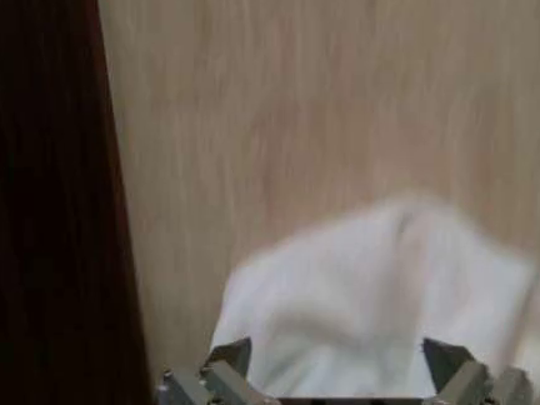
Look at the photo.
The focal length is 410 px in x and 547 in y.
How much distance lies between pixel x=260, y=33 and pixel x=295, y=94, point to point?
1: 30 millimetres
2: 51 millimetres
2: 51 millimetres
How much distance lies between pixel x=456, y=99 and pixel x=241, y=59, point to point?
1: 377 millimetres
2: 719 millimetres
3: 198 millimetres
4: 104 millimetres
3: 198 millimetres
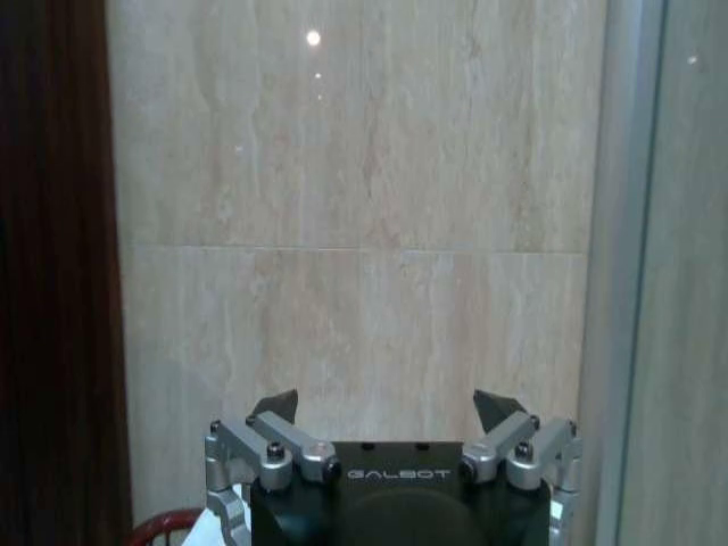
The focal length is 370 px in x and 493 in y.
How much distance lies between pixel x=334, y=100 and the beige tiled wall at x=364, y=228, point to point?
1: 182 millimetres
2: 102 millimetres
2: 102 millimetres
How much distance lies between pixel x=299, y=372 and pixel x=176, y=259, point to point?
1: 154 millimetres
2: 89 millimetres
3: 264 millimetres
1: 154 millimetres
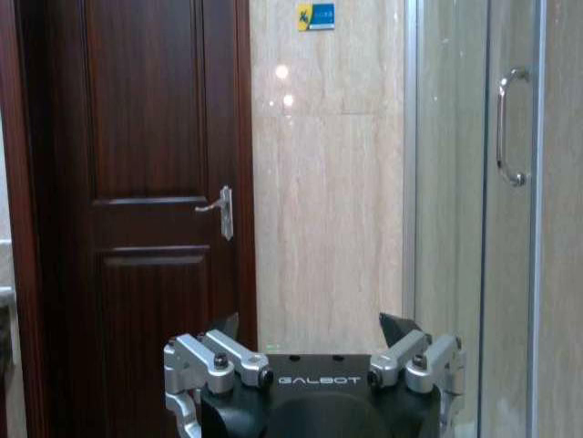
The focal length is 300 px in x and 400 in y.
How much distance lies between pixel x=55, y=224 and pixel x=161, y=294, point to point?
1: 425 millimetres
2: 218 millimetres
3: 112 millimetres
1: 425 millimetres
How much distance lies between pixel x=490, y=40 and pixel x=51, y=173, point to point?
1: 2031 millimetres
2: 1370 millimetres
2: 1370 millimetres
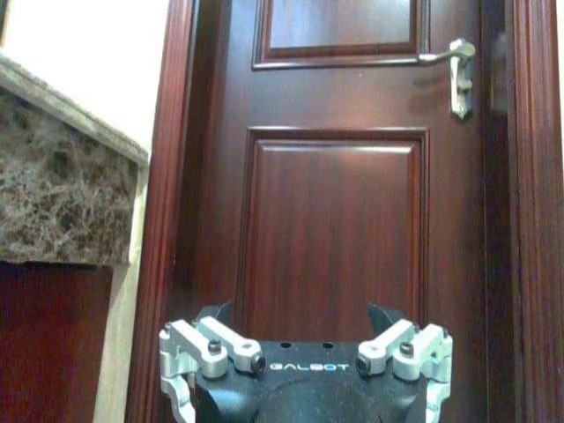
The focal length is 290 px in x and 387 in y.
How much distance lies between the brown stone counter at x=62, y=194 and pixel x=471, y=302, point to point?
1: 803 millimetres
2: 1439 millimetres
1: 803 millimetres
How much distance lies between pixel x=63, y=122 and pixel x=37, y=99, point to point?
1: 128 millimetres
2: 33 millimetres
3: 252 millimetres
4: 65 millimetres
4: 65 millimetres
